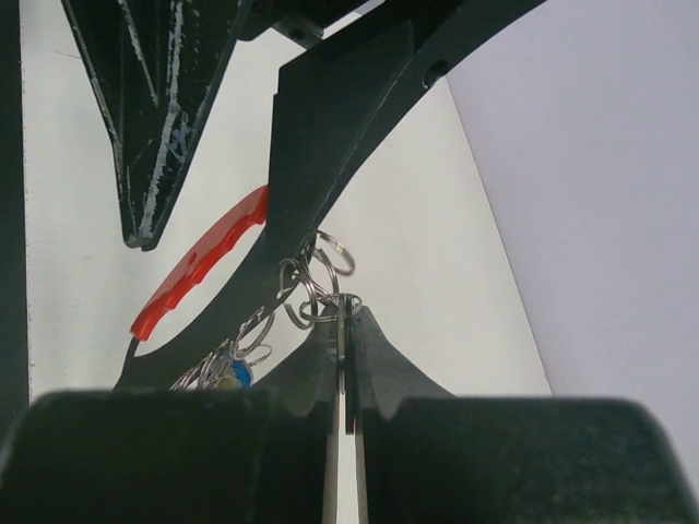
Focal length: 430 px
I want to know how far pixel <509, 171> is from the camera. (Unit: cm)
Measured from the camera, pixel <509, 171> is 76.1 cm away.

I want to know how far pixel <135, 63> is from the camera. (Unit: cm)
Measured from the camera, pixel <135, 63> is 11.0 cm away.

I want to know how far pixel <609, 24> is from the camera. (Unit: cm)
Measured from the camera, pixel <609, 24> is 62.6 cm away.

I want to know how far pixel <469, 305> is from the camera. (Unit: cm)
Measured from the camera, pixel <469, 305> is 66.1 cm away.

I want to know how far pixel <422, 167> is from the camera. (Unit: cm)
Measured from the camera, pixel <422, 167> is 72.1 cm away.

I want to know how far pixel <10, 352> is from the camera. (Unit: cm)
Measured from the camera, pixel <10, 352> is 32.8 cm away.

